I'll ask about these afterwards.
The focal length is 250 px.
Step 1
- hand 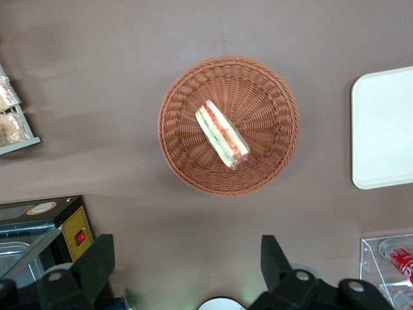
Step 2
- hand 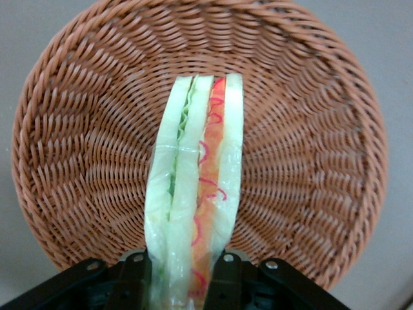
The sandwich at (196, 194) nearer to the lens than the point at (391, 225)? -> Yes
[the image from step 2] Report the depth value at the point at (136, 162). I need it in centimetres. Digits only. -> 23.7
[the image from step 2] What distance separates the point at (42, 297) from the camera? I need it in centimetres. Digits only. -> 9.1
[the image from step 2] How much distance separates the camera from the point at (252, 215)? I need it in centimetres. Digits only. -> 24.5
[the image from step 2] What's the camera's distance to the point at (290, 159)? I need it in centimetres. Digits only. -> 22.9
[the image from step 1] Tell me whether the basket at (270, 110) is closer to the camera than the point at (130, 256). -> Yes
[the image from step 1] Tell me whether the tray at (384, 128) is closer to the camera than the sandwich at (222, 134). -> No
